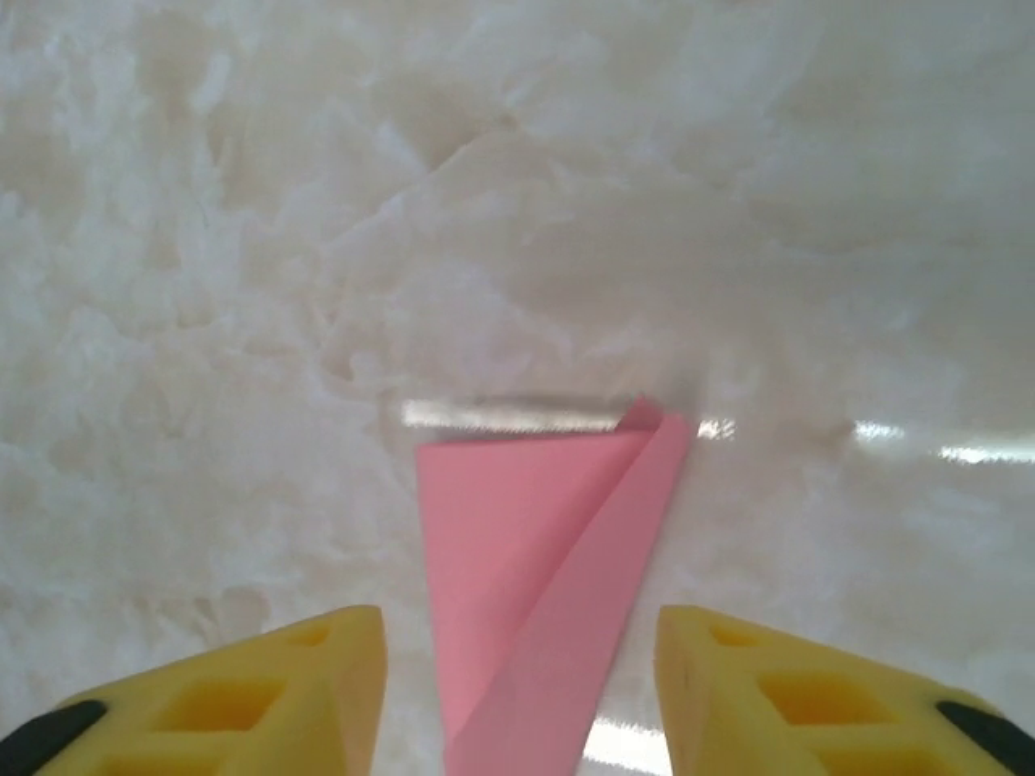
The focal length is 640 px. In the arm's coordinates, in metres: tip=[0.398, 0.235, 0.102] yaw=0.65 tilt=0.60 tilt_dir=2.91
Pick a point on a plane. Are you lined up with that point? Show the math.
Plane: at (518, 550)
Spot straight below the gripper: (649, 522)
Offset right in the picture ≈ -0.040 m
Offset up in the picture ≈ -0.012 m
Picture right, in the arm's axes = (cos(yaw), sin(yaw)) = (cos(0.65), sin(0.65)) = (0.796, 0.605)
Picture up, in the arm's axes = (-sin(yaw), cos(yaw)) = (-0.605, 0.796)
Move = offset right × picture right + offset up × picture up = -0.040 × (0.796, 0.605) + (-0.012) × (-0.605, 0.796) = (-0.025, -0.034) m
Target = tip + move = (0.398, 0.235) + (-0.025, -0.034) = (0.373, 0.201) m
Length of the move = √((-0.025)² + (-0.034)²) = 0.042 m
Lined up (within 0.02 m)? 0.042 ≥ 0.02, so no
